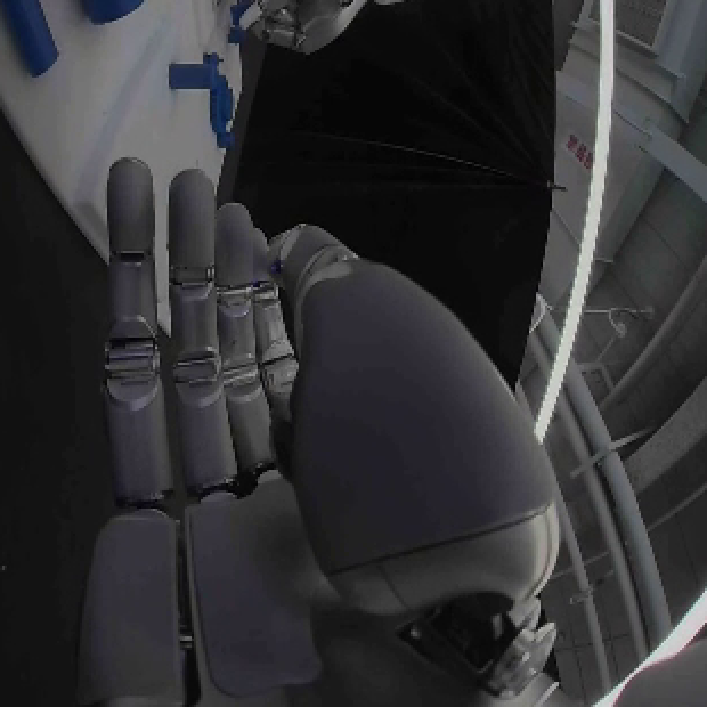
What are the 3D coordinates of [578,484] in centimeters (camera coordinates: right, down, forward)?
(199.8, 102.0, 231.4)

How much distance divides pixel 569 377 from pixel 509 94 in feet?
6.483

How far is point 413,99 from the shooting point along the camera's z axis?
77.0 cm

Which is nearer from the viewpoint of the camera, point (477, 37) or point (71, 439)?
point (71, 439)

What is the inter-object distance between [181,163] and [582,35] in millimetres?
3287

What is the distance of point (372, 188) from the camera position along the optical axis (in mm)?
825

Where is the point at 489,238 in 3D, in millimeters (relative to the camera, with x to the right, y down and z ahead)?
(465, -299, 955)

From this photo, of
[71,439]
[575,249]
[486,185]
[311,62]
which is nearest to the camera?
[71,439]

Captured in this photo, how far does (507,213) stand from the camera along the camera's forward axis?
94.7 cm

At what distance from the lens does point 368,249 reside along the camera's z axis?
0.878m

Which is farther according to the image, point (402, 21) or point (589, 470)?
point (589, 470)

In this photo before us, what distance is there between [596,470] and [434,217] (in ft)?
7.811

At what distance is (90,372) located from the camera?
0.143 meters

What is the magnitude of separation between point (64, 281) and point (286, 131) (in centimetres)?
76.5

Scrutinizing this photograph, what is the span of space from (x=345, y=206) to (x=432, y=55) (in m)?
0.483

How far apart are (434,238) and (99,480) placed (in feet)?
3.065

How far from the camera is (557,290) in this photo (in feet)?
7.381

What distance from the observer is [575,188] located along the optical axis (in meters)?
1.983

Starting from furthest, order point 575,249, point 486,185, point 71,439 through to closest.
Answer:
point 575,249 > point 486,185 > point 71,439

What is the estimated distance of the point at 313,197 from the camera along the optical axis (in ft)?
2.616

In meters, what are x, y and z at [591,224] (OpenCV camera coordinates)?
(1.276, -0.487, 1.289)

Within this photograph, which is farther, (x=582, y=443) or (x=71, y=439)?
(x=582, y=443)

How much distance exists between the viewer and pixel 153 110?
0.148 meters
